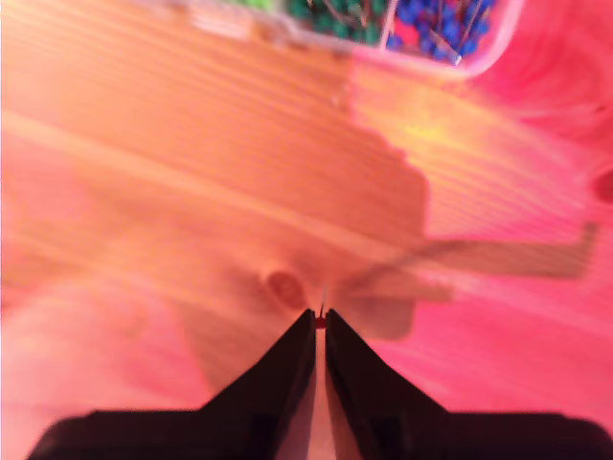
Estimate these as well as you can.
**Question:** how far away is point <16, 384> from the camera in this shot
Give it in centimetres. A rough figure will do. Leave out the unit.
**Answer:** 18

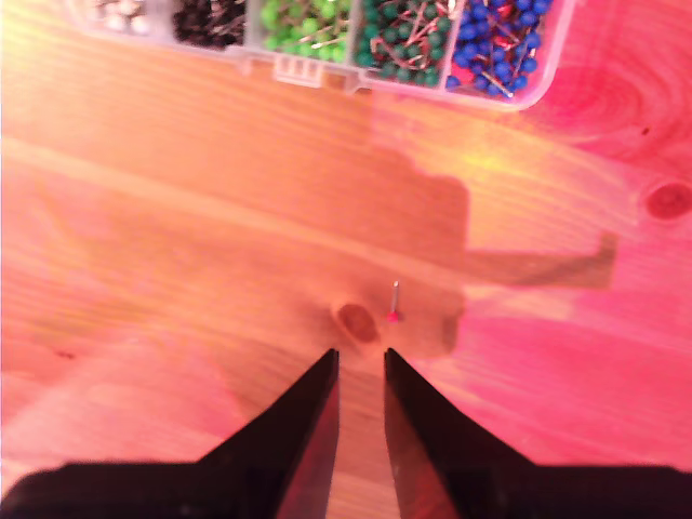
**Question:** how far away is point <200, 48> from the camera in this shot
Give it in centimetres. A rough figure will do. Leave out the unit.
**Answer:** 13

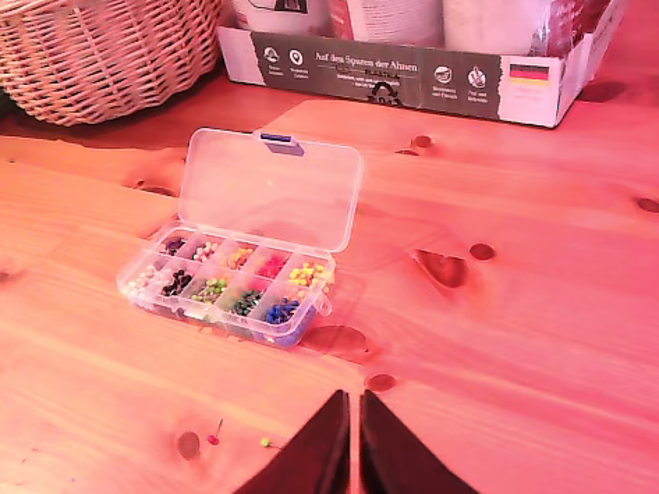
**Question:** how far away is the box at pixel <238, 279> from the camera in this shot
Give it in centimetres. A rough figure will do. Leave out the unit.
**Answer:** 38

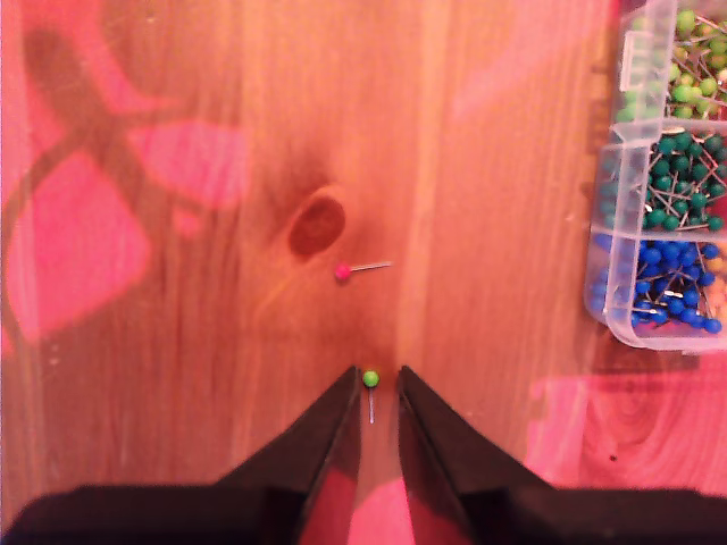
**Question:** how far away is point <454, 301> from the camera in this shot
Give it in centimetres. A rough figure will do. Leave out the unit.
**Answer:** 13

